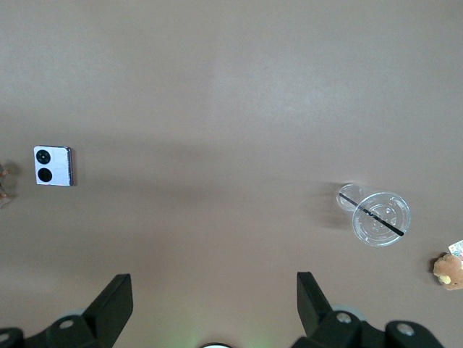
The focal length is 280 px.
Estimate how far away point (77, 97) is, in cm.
58.3
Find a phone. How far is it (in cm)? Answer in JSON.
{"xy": [53, 159], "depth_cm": 59.7}
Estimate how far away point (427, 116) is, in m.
0.568
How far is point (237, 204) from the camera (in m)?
0.620
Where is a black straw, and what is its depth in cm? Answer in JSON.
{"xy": [367, 212], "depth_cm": 51.4}
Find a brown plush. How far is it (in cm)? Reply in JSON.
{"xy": [447, 266], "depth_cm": 61.1}
